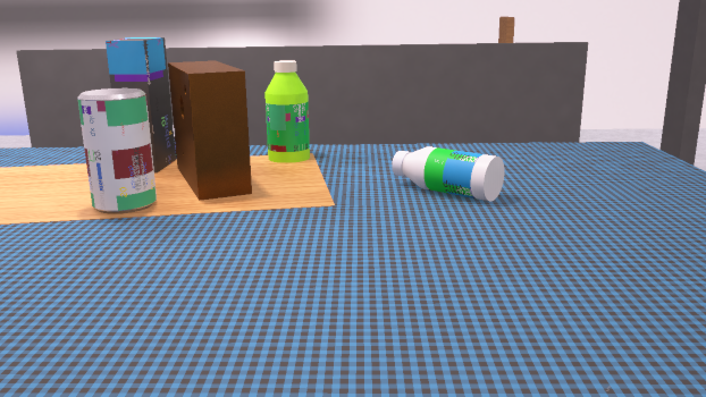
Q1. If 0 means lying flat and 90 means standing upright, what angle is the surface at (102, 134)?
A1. 90 degrees.

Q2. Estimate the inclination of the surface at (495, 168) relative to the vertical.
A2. 0 degrees.

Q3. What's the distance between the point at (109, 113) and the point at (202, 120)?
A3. 4 inches.

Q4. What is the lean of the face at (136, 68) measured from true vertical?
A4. 0 degrees.

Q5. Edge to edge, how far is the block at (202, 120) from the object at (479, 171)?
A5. 6 inches.

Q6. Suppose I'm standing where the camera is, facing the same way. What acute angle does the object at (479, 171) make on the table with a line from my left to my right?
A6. 38 degrees.

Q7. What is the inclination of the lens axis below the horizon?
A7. 17 degrees.

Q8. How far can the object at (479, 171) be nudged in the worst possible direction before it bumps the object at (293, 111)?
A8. 7 inches.

